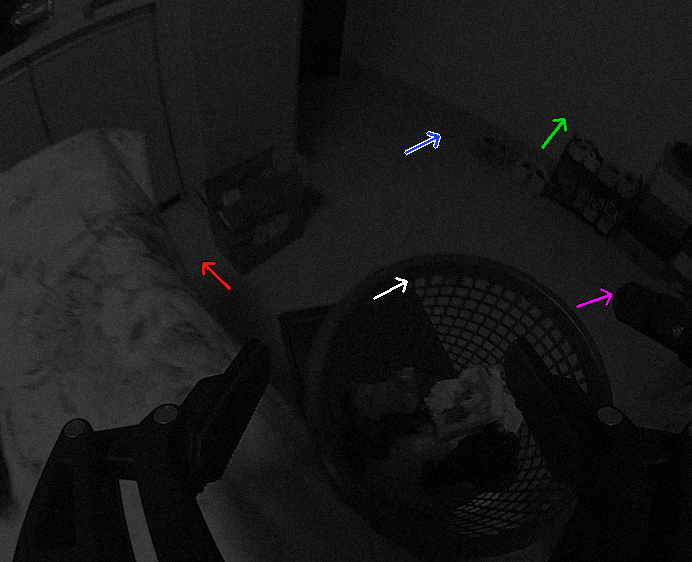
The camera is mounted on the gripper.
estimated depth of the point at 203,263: 105.4 centimeters
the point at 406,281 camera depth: 24.8 centimeters
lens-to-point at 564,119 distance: 132.4 centimeters
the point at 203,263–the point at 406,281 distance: 94.7 centimeters
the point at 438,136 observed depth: 163.6 centimeters
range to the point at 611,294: 109.0 centimeters
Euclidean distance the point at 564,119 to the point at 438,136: 66.0 centimeters
